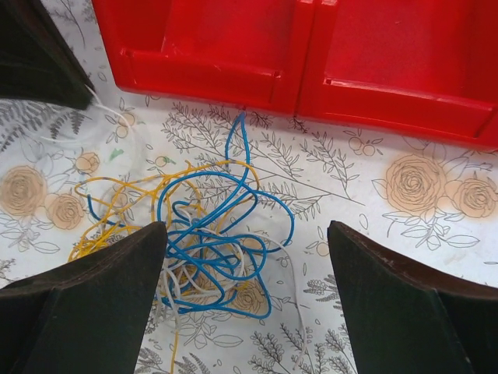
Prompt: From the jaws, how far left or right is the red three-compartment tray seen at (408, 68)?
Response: 11.3 centimetres to the right

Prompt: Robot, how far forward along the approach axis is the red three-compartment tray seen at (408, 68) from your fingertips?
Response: approx. 12.1 centimetres

